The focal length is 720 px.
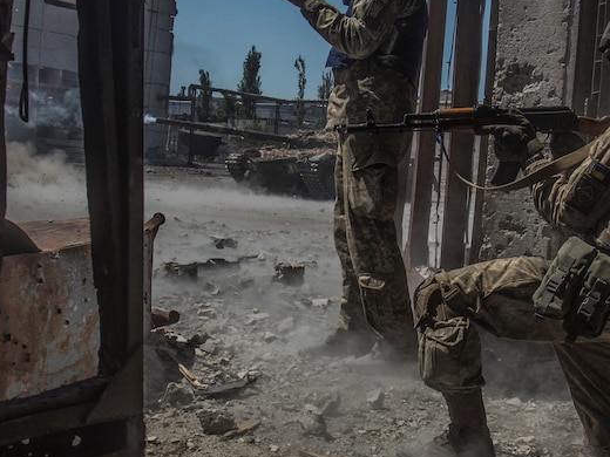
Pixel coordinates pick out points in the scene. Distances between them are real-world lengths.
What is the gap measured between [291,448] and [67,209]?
721 cm

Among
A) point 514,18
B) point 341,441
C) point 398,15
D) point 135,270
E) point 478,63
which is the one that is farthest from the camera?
point 478,63

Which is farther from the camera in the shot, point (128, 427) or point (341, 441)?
point (341, 441)

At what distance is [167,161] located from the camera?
21.6 m

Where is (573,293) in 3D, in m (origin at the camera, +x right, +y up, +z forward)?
(0.91, -0.22, 2.40)

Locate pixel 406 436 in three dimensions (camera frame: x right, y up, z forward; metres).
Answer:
(0.43, -0.88, 3.04)

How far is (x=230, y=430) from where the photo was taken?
9.58 ft

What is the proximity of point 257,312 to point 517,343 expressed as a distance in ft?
5.34

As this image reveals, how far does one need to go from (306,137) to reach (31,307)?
585 inches

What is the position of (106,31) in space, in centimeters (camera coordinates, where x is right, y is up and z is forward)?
(-52, 52, 191)

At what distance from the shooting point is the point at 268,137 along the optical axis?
1733cm

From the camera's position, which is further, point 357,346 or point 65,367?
point 357,346

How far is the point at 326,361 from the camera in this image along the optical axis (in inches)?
153

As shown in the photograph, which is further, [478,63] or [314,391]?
[478,63]

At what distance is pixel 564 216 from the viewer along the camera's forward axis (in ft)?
8.27

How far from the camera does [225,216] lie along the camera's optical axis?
10188 millimetres

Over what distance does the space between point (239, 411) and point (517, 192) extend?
214 centimetres

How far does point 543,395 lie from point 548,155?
1213mm

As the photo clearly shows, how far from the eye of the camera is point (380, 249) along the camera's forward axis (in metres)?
3.67

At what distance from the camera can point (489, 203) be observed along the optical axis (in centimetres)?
440

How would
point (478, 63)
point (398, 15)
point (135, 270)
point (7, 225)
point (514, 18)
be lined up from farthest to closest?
point (478, 63) → point (514, 18) → point (398, 15) → point (7, 225) → point (135, 270)

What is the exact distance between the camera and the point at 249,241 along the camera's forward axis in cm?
769

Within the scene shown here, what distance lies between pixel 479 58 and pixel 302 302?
2.15 metres
